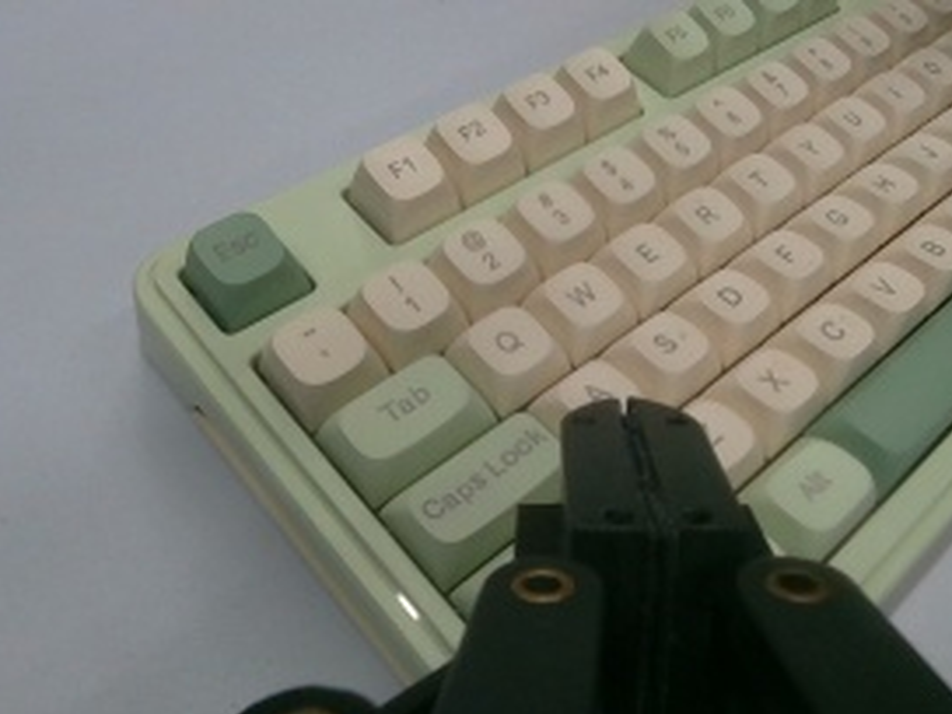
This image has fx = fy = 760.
- 0.33 inches of clearance, enough for the green Esc key?
1. No
2. Yes
- 1.
- What depth does the camera see the keyboard at?
1. 3 inches
2. 13 inches
3. 7 inches
4. 2 inches
- 3.
- How far back from the lens is the green space bar? No need to be exact.
- 6 inches
